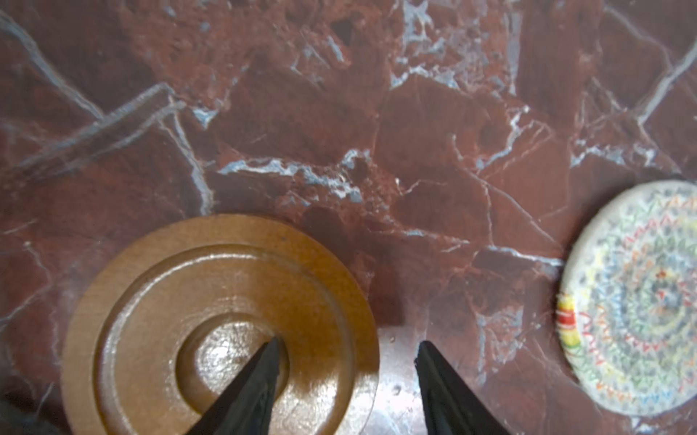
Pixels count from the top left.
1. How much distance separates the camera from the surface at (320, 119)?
It's roughly 96 mm from the lens.
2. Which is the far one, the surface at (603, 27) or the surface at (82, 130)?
The surface at (603, 27), it's more distant.
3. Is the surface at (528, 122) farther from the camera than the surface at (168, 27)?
Yes.
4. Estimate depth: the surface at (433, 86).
Its depth is about 100 mm.
